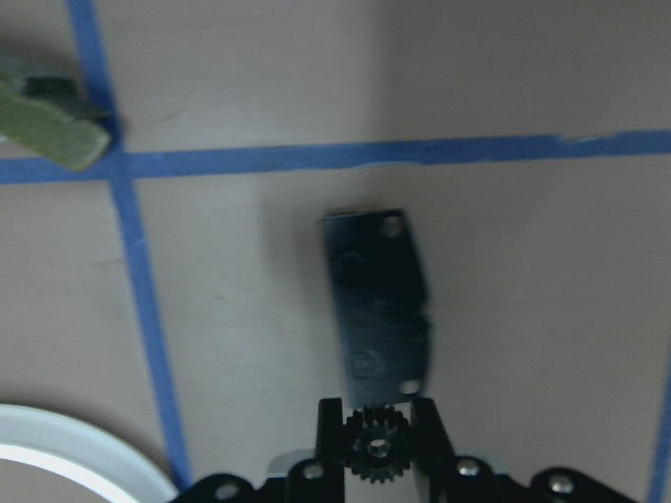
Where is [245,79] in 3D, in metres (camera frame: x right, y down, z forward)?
(-0.032, -0.061, 0.170)

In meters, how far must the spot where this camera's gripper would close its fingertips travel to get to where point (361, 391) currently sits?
0.034

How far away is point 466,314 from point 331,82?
0.105 m

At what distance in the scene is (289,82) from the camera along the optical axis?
17.1cm

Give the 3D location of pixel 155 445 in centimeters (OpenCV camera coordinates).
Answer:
(-8.0, 8.4, 21.3)

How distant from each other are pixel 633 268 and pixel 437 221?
86mm

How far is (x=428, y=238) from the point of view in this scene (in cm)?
18.9

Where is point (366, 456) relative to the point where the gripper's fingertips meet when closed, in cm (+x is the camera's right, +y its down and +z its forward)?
(-0.4, 0.0, -2.2)

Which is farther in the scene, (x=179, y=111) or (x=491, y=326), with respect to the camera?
(x=491, y=326)

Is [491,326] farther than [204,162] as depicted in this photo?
Yes

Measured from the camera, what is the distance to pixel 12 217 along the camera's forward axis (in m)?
0.181

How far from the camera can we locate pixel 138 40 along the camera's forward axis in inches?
6.49

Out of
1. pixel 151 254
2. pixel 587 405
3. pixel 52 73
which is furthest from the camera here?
pixel 587 405

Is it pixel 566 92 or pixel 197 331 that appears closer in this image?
pixel 566 92

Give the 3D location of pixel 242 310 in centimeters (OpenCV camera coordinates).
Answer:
(-3.9, 2.3, 19.6)

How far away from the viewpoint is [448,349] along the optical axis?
20.4 centimetres

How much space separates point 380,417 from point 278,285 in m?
0.071

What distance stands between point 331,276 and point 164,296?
0.222 feet

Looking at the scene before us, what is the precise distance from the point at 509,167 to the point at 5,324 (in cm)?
20.7

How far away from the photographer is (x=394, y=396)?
0.194 meters

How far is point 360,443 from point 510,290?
9.5 cm

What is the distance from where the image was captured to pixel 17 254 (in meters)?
0.185

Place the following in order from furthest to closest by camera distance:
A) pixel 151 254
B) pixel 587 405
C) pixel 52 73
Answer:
1. pixel 587 405
2. pixel 151 254
3. pixel 52 73

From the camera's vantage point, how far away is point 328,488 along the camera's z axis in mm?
106

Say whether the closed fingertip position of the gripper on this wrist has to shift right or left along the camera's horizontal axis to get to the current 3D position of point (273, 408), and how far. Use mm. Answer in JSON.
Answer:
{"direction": "left", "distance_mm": 41}

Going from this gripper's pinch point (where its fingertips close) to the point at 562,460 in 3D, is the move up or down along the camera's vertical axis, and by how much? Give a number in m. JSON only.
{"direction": "down", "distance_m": 0.039}

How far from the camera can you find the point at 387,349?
0.191 meters
